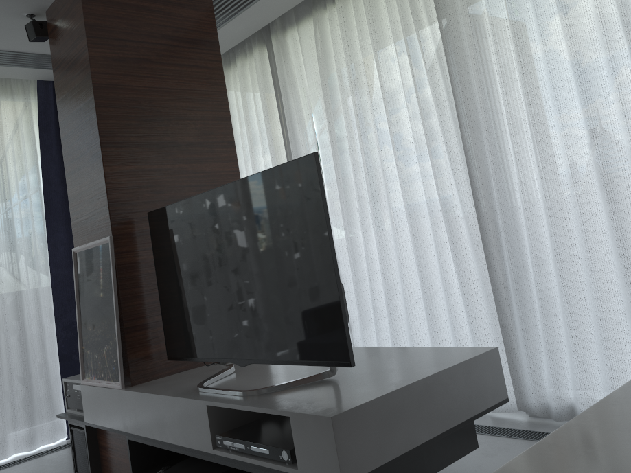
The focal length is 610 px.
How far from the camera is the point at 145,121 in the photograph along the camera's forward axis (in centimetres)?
307

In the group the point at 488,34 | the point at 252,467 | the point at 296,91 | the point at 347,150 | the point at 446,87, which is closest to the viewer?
the point at 252,467

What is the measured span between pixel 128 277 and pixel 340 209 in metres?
1.49

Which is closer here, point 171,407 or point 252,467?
point 252,467

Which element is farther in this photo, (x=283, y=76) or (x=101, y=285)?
(x=283, y=76)

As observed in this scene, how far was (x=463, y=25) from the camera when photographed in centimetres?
305

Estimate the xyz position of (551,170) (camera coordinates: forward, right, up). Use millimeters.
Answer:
(2774, 1075, 302)

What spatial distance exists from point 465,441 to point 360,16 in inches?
95.5

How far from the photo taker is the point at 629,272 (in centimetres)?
256

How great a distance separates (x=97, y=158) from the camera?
293 centimetres

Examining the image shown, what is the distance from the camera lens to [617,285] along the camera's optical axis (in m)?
2.67

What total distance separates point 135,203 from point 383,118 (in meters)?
1.51

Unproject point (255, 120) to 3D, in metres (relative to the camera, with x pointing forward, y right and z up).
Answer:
(4.45, -0.44, 0.86)

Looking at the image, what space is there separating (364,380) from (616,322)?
1251 mm

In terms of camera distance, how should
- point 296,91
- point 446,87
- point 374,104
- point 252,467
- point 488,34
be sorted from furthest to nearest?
point 296,91, point 374,104, point 446,87, point 488,34, point 252,467

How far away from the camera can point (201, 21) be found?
337 cm

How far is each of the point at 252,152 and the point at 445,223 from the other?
1.75m

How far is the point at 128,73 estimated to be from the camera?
3.03 m

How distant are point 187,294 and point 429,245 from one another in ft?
4.63

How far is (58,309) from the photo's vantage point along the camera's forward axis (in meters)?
4.29

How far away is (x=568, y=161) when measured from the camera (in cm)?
271

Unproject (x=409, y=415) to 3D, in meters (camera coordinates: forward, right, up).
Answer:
(1.97, 0.29, -0.56)

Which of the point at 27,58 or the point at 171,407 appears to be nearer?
the point at 171,407
